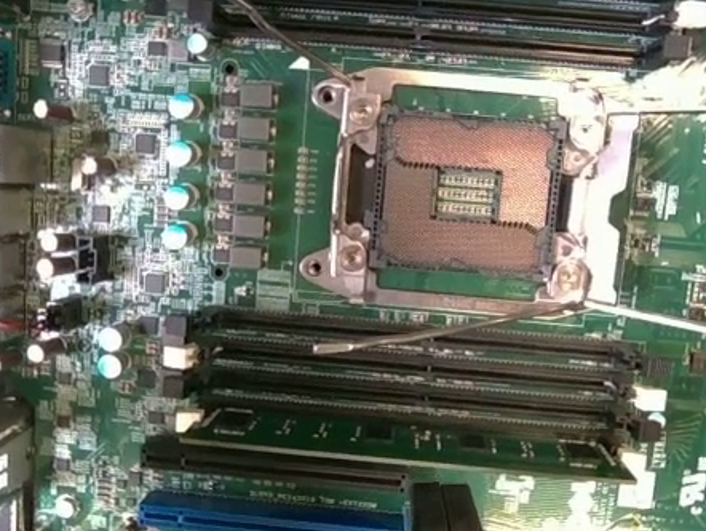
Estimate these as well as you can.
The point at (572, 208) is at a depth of 19.6 cm.
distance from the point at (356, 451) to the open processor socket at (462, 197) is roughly 8.6 cm
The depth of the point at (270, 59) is 20.4 cm.
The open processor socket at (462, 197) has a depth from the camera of 20.3 cm.
